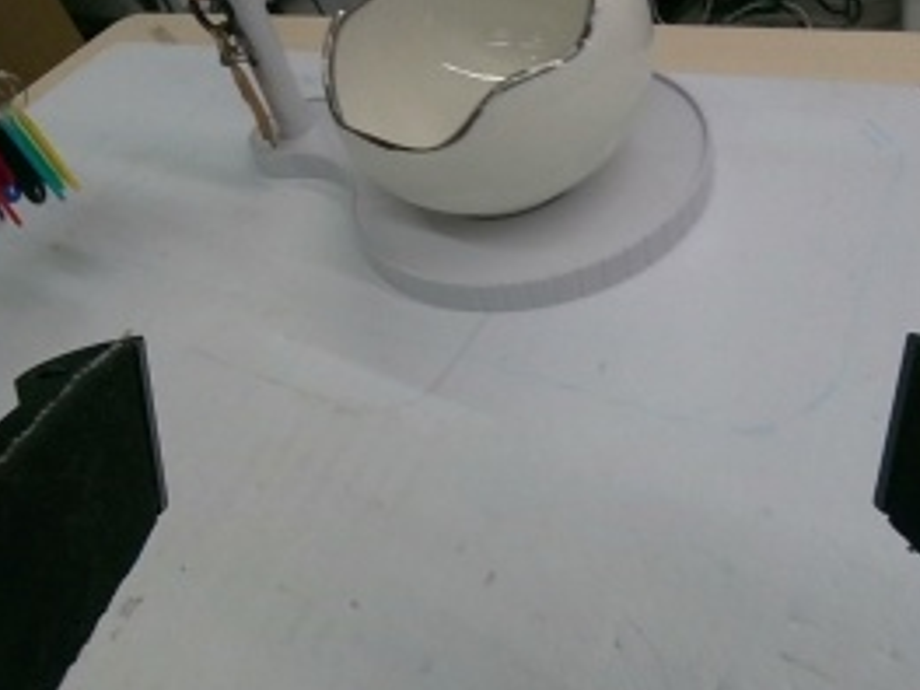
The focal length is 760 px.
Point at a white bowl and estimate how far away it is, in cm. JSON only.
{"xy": [484, 57], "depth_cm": 35.7}
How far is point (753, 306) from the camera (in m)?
0.279
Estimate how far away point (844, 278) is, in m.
0.277
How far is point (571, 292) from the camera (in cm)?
30.2
